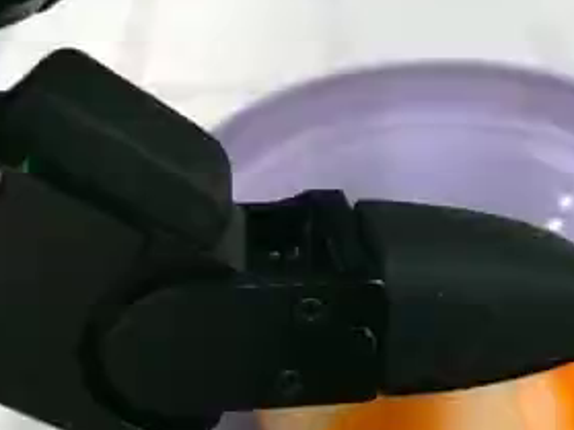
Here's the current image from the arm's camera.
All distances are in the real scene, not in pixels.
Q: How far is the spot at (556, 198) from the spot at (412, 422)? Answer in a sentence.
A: From the spot at (556, 198) to the spot at (412, 422) it is 13.4 cm.
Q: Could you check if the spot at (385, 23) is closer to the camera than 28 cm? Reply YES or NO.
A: NO
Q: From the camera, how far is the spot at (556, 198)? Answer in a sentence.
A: Along the camera's viewing axis, the spot at (556, 198) is 27.4 cm out.
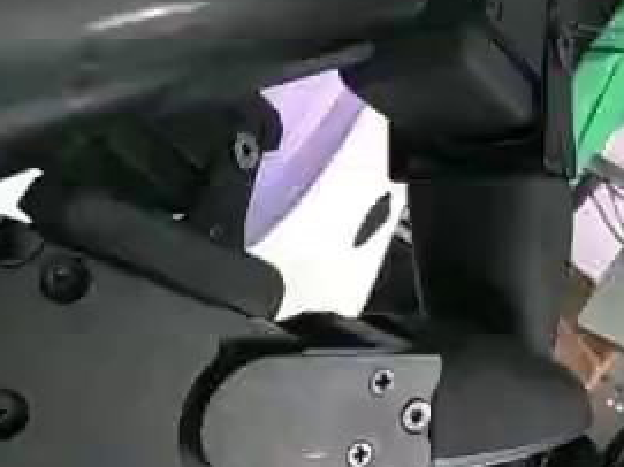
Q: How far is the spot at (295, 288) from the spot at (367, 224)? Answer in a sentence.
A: From the spot at (295, 288) to the spot at (367, 224) it is 11.9 cm.
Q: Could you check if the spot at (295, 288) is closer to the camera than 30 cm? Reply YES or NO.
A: NO
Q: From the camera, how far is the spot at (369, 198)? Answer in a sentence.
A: Along the camera's viewing axis, the spot at (369, 198) is 76.6 cm out.
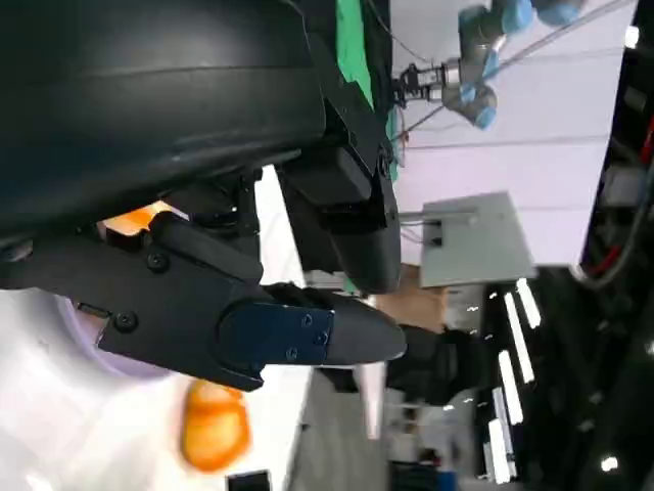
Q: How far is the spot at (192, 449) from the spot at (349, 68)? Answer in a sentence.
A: From the spot at (192, 449) to the spot at (349, 68) it is 68.5 cm.
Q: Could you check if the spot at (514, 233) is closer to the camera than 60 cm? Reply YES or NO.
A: NO
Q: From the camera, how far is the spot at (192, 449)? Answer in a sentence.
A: Along the camera's viewing axis, the spot at (192, 449) is 38.0 cm out.
